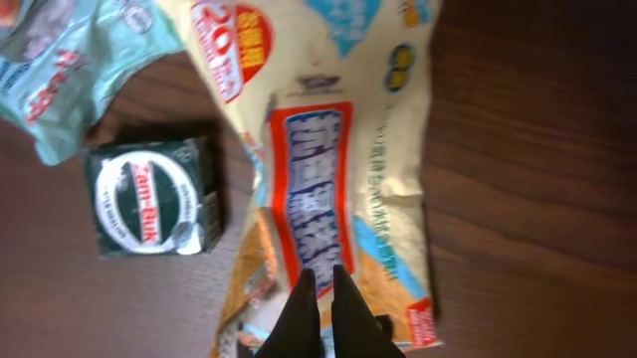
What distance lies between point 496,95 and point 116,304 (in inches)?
10.41

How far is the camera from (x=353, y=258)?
0.530 feet

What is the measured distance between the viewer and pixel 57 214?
0.198m

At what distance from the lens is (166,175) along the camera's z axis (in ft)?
0.549

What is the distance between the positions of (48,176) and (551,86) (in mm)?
297

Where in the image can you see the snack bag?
[338,149]

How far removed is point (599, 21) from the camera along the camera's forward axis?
6.66 inches

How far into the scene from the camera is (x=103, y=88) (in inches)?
6.73

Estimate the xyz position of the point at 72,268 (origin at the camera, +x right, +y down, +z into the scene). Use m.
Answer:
(-0.156, 0.058, 0.205)

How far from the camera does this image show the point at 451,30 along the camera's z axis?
17.2cm

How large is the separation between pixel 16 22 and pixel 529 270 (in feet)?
0.984

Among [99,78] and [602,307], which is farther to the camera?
[602,307]

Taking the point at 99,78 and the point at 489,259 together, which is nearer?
the point at 99,78

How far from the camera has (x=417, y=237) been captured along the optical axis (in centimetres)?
17.3

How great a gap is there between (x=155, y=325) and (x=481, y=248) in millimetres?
212

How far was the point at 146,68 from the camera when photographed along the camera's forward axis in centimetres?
18.0

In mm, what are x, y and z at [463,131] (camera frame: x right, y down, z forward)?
(83, -26, 182)
